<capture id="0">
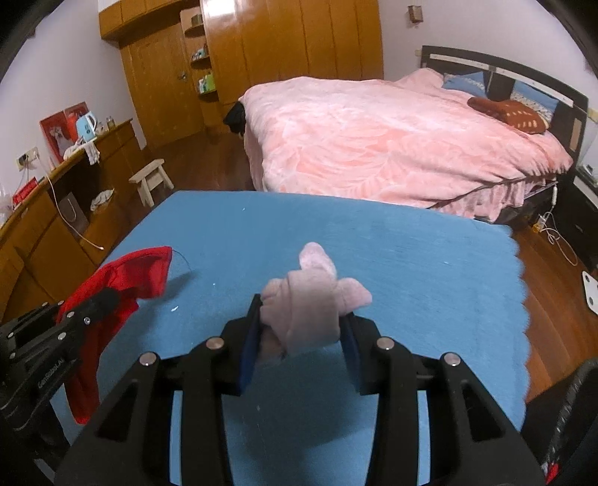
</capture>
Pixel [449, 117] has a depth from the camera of 608 mm.
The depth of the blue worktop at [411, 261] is 226 mm.
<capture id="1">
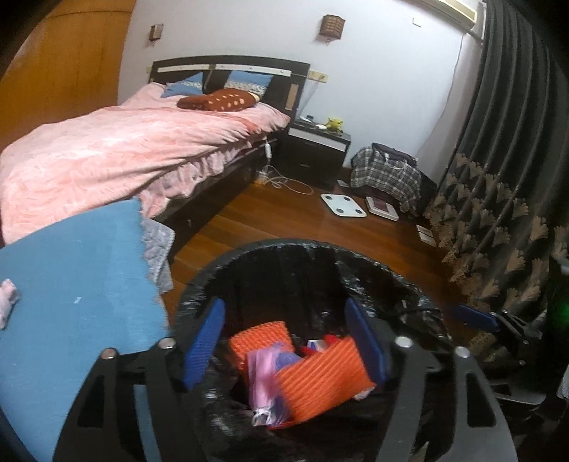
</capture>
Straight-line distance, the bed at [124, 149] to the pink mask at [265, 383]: 736 mm.
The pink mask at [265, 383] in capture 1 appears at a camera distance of 210 mm.
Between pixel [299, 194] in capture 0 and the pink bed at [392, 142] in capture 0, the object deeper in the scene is the pink bed at [392, 142] in capture 0.
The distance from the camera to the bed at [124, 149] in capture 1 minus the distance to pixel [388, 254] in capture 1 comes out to -751 mm.
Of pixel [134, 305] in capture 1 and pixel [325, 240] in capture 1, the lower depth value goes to pixel [134, 305] in capture 1.
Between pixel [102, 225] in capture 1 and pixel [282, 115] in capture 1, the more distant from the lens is pixel [282, 115] in capture 1.
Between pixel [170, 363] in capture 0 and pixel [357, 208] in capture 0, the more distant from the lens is pixel [357, 208] in capture 0.
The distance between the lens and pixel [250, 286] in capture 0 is 230 mm.
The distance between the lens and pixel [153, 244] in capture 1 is 407 mm.
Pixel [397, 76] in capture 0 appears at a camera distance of 2251 mm.
